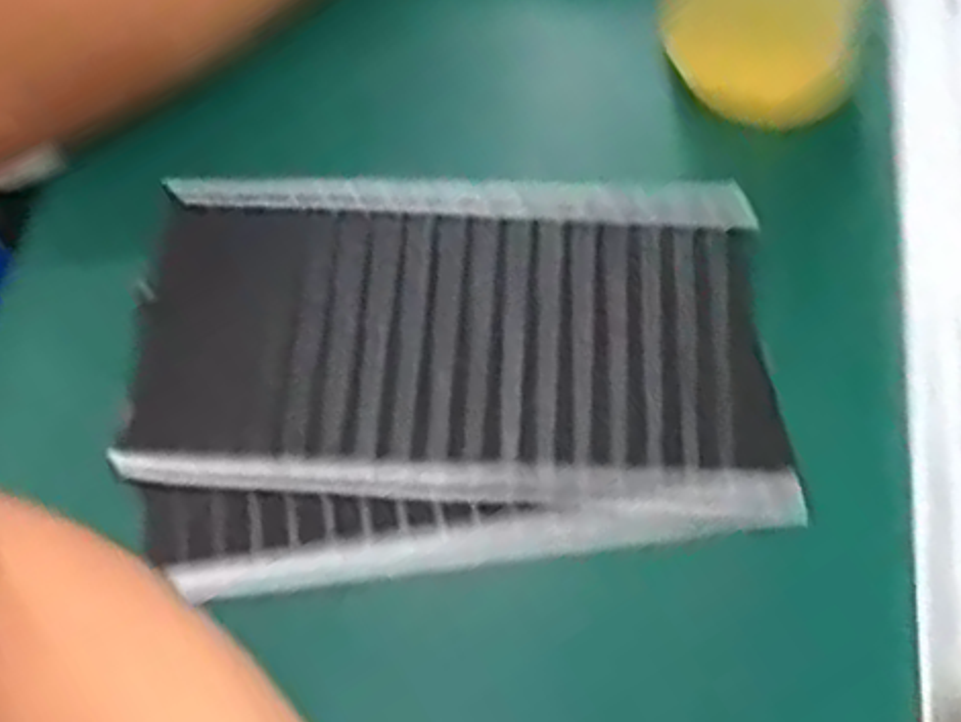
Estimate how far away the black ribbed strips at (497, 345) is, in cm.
44.2
